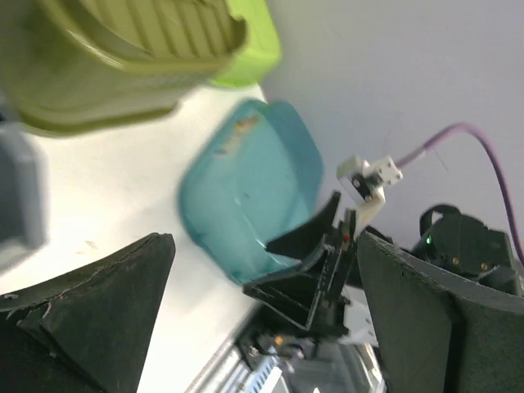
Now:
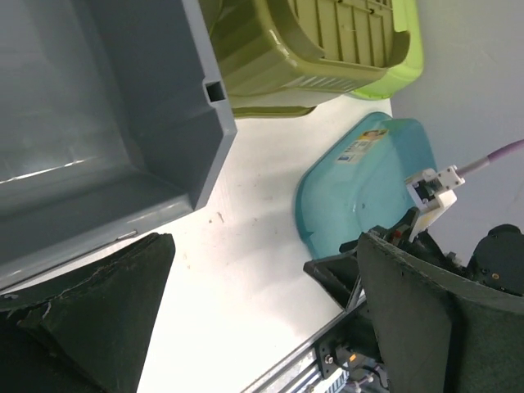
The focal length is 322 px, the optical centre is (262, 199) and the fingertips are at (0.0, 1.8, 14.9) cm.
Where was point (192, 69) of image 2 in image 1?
out of view
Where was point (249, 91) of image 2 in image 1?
[82, 102]
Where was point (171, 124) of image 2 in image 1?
out of view
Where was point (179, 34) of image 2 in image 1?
out of view
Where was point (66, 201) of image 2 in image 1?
out of view
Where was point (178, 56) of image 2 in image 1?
out of view
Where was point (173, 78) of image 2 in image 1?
out of view
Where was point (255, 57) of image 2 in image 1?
[68, 65]
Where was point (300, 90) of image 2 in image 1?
[142, 92]
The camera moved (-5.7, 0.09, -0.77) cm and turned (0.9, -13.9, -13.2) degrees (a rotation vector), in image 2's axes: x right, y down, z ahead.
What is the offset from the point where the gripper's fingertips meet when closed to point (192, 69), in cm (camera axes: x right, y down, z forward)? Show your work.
In image 1: out of view, so can't triangulate
Depth ≈ 21.3 cm
Right of the camera = (x - centre x) · depth / focal length = (192 - 262) · 21.3 / 322 = -4.6 cm
Down from the camera = (y - centre y) · depth / focal length = (69 - 199) · 21.3 / 322 = -8.6 cm
From the fingertips = (right, down, depth) - fingertips = (-4.6, -8.6, 21.3) - (0.0, 1.8, 14.9) = (-4.6, -10.4, 6.4) cm
If I closed now, would that point be between the fingertips? no
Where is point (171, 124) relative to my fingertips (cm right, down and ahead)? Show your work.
In image 1: out of view, so can't triangulate
Depth ≈ 25.8 cm
Right of the camera = (x - centre x) · depth / focal length = (171 - 262) · 25.8 / 322 = -7.3 cm
Down from the camera = (y - centre y) · depth / focal length = (124 - 199) · 25.8 / 322 = -6.0 cm
From the fingertips = (right, down, depth) - fingertips = (-7.3, -6.0, 25.8) - (0.0, 1.8, 14.9) = (-7.3, -7.8, 10.9) cm
If I closed now, would that point be between the fingertips? no
